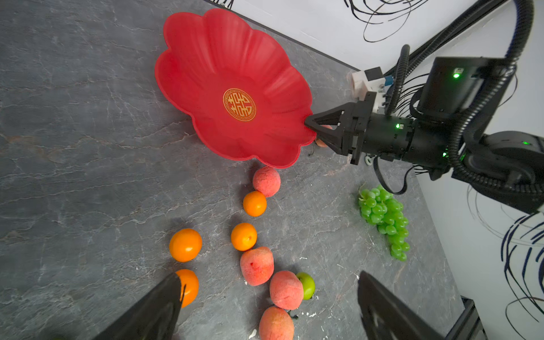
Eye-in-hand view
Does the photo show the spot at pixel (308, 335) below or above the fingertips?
Below.
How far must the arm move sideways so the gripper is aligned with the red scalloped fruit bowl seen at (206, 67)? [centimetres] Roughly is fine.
Left by 10 cm.
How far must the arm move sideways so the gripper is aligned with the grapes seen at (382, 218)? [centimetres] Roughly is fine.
Right by 24 cm.
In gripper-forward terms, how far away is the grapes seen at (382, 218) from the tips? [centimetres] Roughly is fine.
26 cm.
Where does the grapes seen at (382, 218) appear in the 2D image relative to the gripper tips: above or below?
Above.
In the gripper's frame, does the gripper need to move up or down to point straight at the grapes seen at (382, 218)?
Down.
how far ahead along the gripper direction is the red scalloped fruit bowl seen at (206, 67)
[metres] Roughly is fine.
0.28 m.
